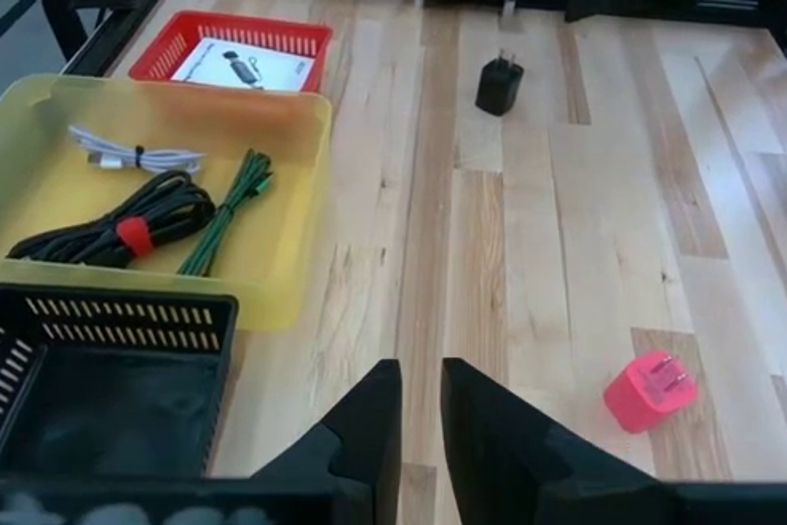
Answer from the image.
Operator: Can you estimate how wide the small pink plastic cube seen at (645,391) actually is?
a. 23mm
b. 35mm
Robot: b
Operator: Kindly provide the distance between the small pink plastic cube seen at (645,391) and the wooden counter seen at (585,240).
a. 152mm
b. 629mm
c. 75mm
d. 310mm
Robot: a
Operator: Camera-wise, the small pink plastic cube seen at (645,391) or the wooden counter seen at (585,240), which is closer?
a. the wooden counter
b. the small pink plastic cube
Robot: b
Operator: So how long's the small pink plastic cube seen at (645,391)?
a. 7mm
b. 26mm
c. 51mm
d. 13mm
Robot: c
